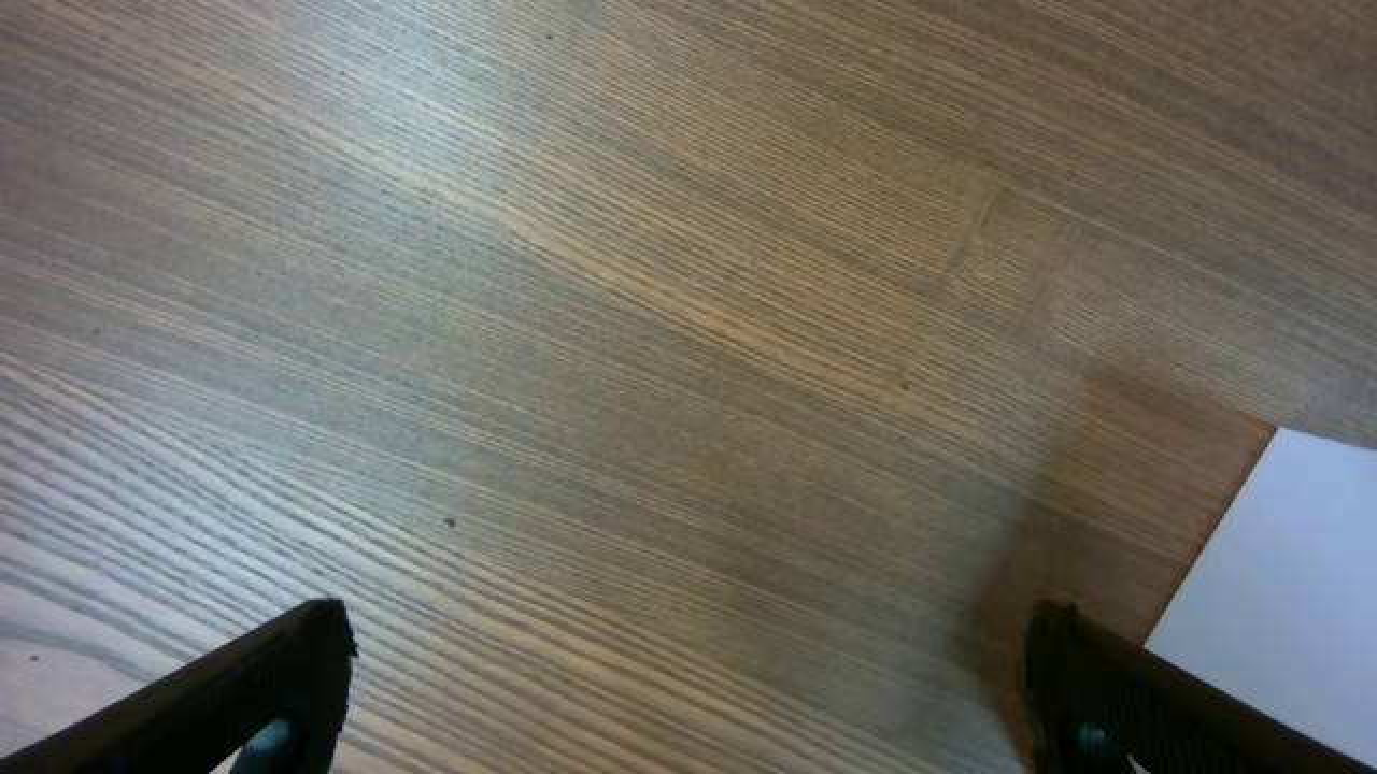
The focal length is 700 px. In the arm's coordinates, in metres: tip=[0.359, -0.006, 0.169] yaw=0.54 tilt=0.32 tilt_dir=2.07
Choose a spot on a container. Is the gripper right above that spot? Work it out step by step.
Container: pixel (1292, 603)
Spot straight below the gripper: (683, 410)
Gap right in the image ≈ 0.257 m
Gap up in the image ≈ -0.079 m
Image right, in the arm's axes = (cos(yaw), sin(yaw)) = (cos(0.54), sin(0.54)) = (0.858, 0.514)
Image up, in the arm's axes = (-sin(yaw), cos(yaw)) = (-0.514, 0.858)
Move = gap right · image right + gap up · image up = 0.257 · (0.858, 0.514) + (-0.079) · (-0.514, 0.858) = (0.261, 0.064) m
New position = tip + move = (0.359, -0.006) + (0.261, 0.064) = (0.620, 0.058) m
Length of the move = √(0.261² + 0.064²) = 0.269 m
Lined up (within 0.02 m)? 0.269 ≥ 0.02, so no
